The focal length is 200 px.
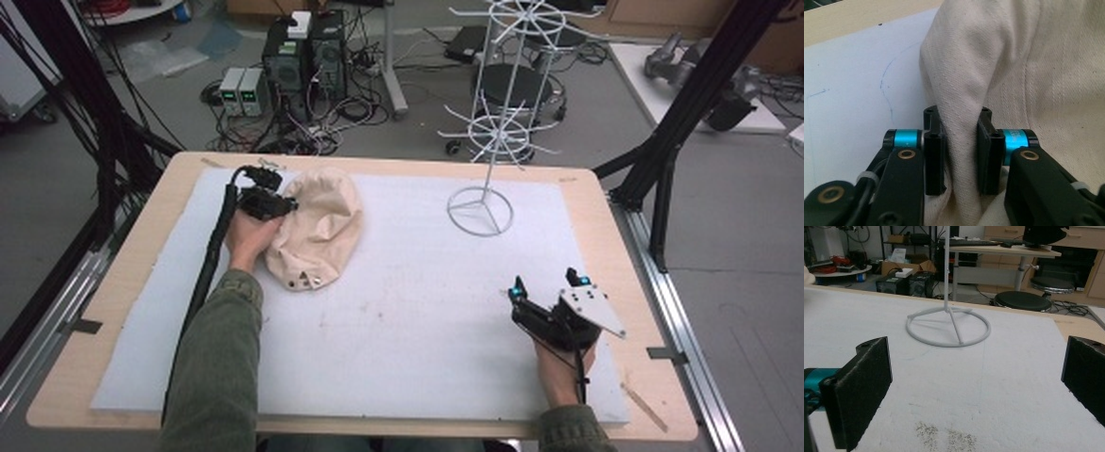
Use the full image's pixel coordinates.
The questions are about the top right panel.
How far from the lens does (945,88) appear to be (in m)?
0.088

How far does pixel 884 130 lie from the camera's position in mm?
121

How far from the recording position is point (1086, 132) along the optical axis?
103 mm

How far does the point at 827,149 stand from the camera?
0.115 meters

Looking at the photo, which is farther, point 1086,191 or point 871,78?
point 871,78

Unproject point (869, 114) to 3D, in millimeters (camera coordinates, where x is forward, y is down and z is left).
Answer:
(125, 1, 54)

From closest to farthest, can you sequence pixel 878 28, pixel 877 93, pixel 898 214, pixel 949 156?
pixel 898 214 < pixel 949 156 < pixel 877 93 < pixel 878 28

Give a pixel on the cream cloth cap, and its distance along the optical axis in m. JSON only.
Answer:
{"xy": [962, 117], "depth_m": 0.089}

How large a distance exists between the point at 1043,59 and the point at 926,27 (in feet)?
0.292

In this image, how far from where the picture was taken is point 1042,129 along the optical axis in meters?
0.105

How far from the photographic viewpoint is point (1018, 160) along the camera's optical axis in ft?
0.234

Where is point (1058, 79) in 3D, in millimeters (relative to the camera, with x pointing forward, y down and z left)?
(111, -17, -54)

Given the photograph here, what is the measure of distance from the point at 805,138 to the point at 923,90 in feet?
0.259

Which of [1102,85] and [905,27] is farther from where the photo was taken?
[905,27]

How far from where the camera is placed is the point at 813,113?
0.124 metres

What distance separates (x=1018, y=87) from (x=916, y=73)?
0.222 ft

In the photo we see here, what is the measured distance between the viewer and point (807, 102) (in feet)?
0.416

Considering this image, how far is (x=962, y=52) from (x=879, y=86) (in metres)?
0.069
